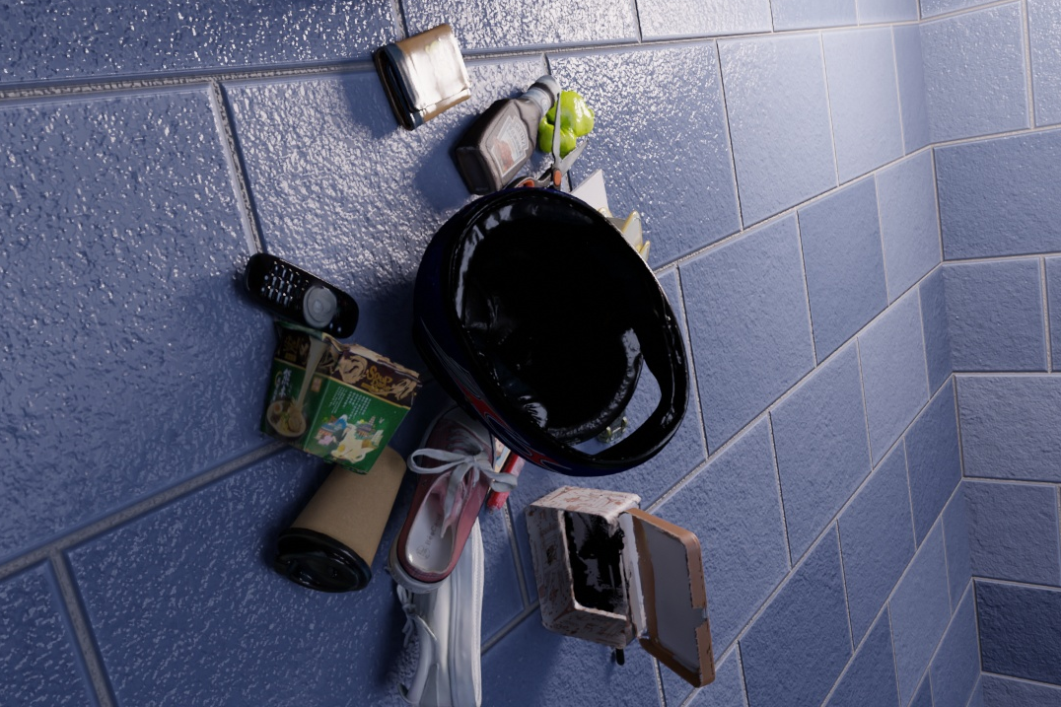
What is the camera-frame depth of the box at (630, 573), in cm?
106.8
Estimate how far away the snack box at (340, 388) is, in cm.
83.7
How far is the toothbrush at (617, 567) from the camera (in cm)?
125.4
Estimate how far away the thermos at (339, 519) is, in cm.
85.7
